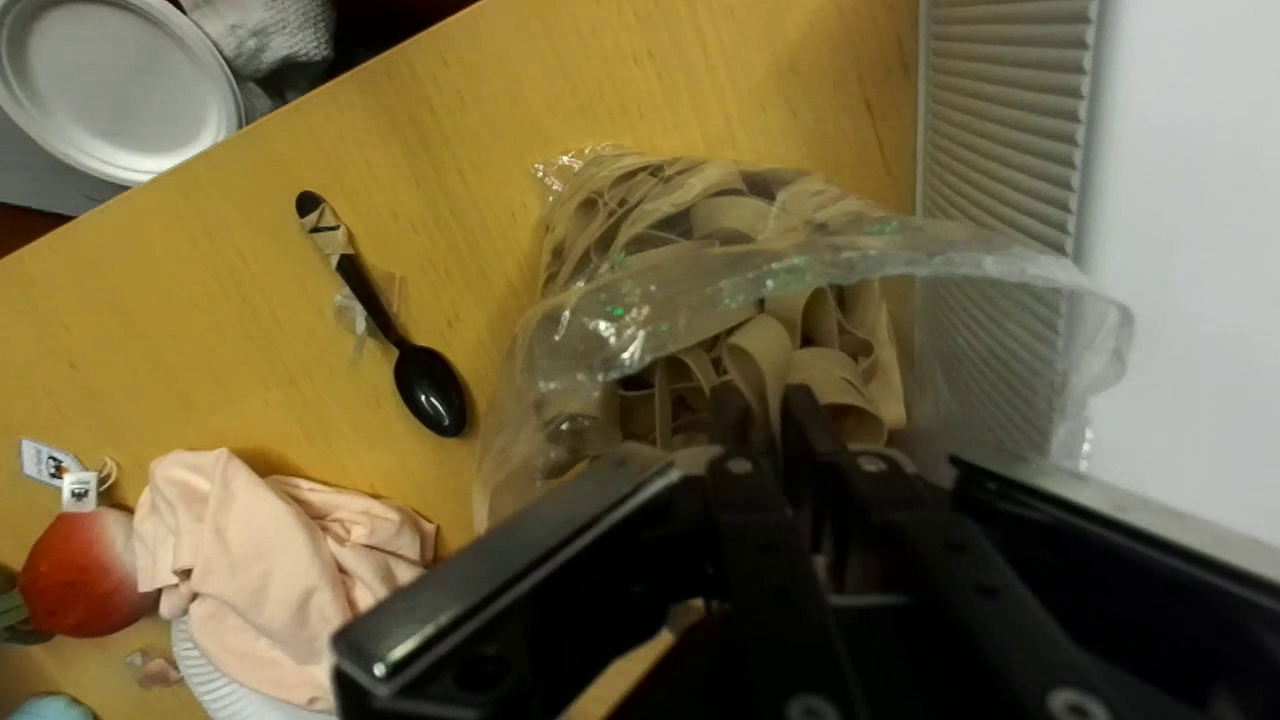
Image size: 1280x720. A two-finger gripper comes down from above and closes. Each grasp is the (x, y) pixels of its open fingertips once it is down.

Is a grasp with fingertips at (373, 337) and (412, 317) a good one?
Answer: Yes

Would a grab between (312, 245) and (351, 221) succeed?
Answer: No

